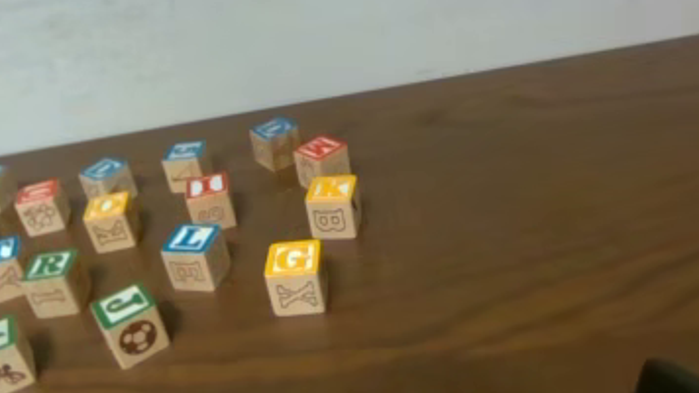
What does the cube near column 128, row 317 measure across?
Answer: approx. 29 mm
In this picture, how far from the camera is the cube near column 128, row 317?
Answer: approx. 341 mm
